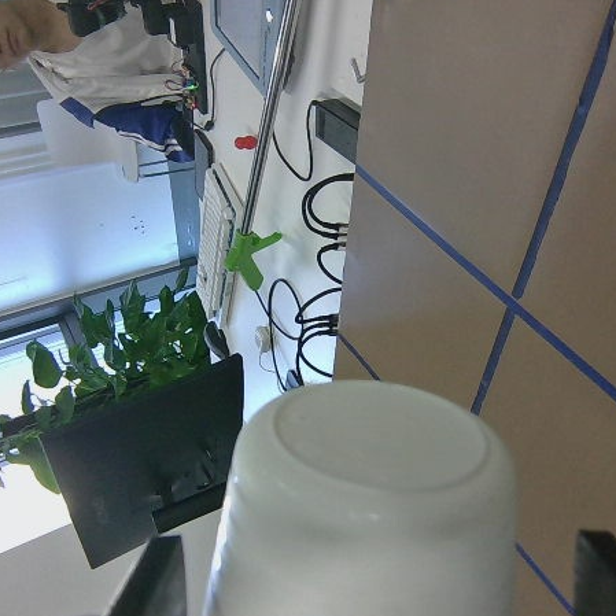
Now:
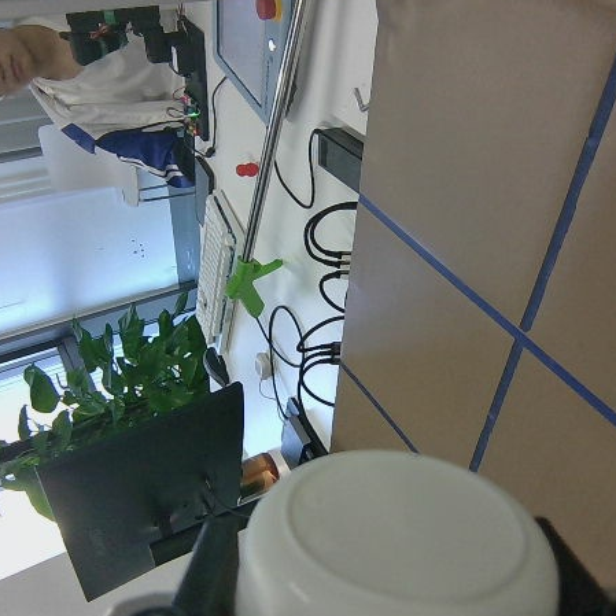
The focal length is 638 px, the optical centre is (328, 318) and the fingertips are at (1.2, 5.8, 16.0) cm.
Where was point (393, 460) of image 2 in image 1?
[371, 387]
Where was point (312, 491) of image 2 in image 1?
[297, 411]
